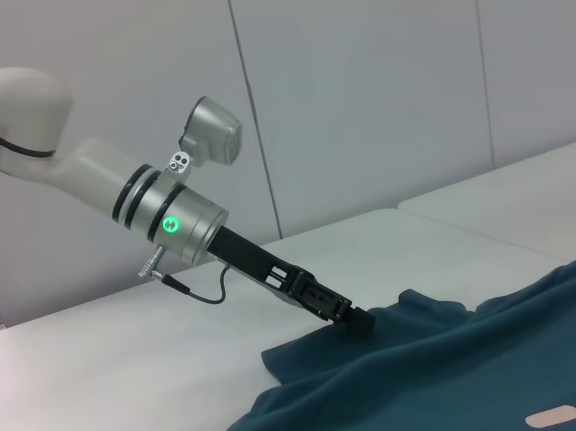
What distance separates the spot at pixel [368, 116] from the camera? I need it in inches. 37.9
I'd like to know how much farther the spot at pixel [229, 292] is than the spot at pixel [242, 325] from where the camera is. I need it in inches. 4.0
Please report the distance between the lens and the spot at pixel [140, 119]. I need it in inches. 33.5
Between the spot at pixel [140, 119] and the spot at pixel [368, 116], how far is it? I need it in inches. 14.0
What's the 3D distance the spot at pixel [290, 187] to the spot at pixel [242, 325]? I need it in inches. 13.3
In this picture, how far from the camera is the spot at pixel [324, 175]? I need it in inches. 37.9
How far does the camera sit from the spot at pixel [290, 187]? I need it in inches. 37.3
